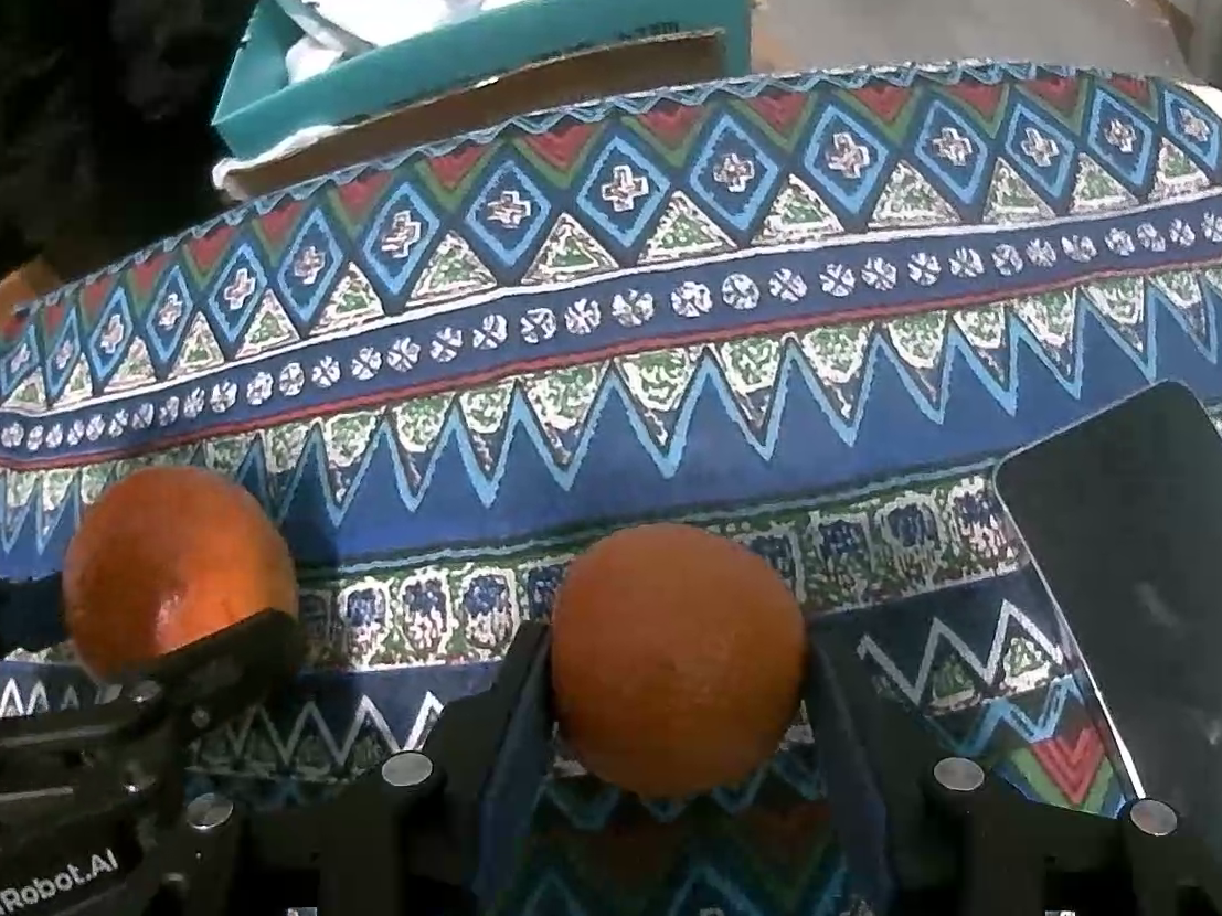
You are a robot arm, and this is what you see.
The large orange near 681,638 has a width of four centimetres.
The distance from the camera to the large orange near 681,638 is ten centimetres.
